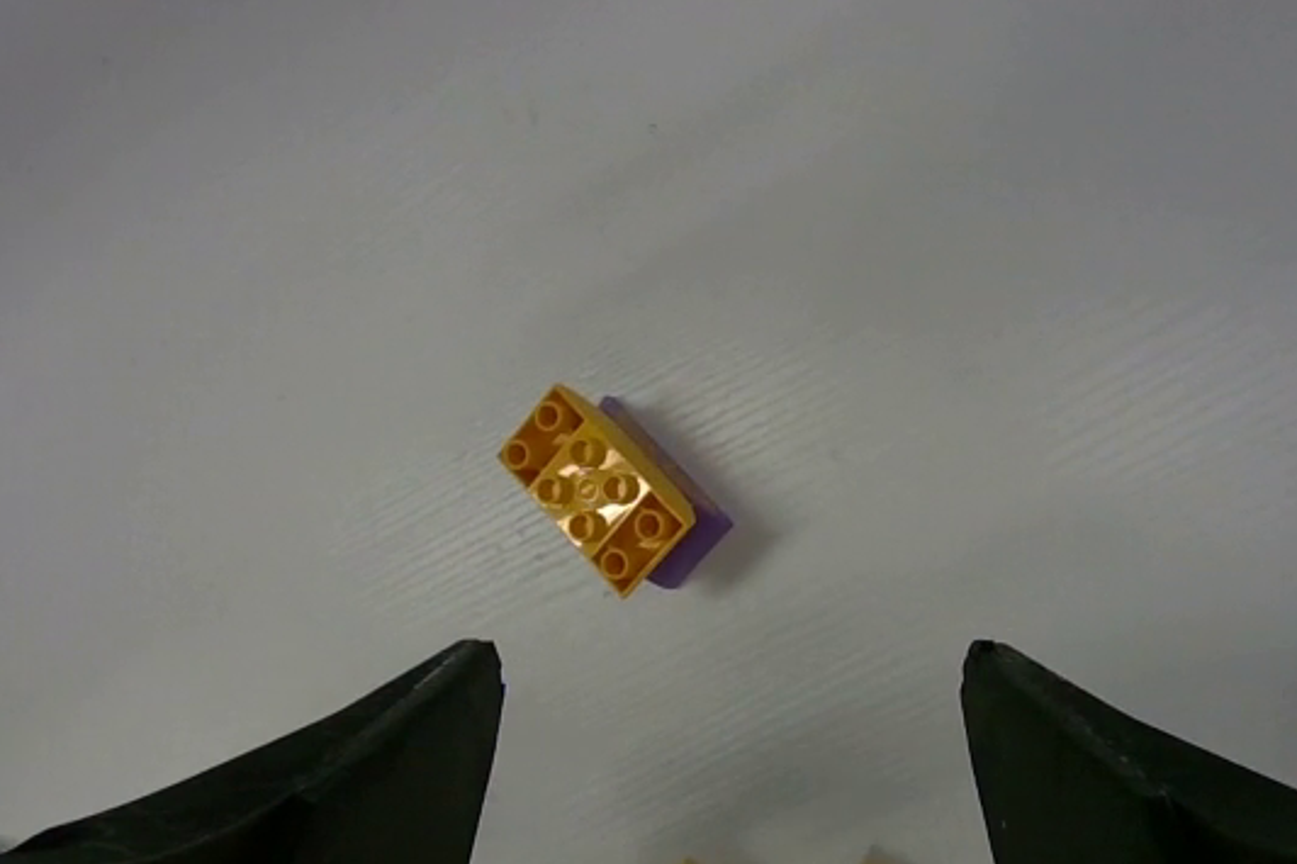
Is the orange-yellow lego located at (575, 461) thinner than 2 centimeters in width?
no
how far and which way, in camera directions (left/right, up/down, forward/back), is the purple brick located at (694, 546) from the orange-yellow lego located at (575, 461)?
right: 3.5 centimeters; down: 2.6 centimeters; forward: 1.9 centimeters
